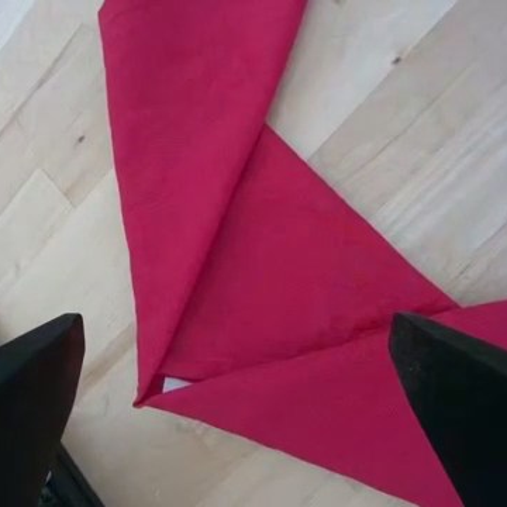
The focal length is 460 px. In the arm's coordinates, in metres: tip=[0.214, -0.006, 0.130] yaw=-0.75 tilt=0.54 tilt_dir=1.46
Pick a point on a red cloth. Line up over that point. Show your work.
Red cloth: at (272, 280)
Spot straight below the gripper: (309, 312)
Gap right in the image ≈ -0.020 m
Gap up in the image ≈ 0.017 m
Image right, in the arm's axes = (cos(yaw), sin(yaw)) = (cos(-0.75), sin(-0.75)) = (0.732, -0.682)
Image up, in the arm's axes = (-sin(yaw), cos(yaw)) = (0.682, 0.732)
Move = gap right × image right + gap up × image up = -0.020 × (0.732, -0.682) + 0.017 × (0.682, 0.732) = (-0.003, 0.026) m
Target = tip + move = (0.214, -0.006) + (-0.003, 0.026) = (0.211, 0.020) m
Length of the move = √((-0.003)² + 0.026²) = 0.026 m
Already lined up (within 0.02 m)? 0.026 ≥ 0.02, so no
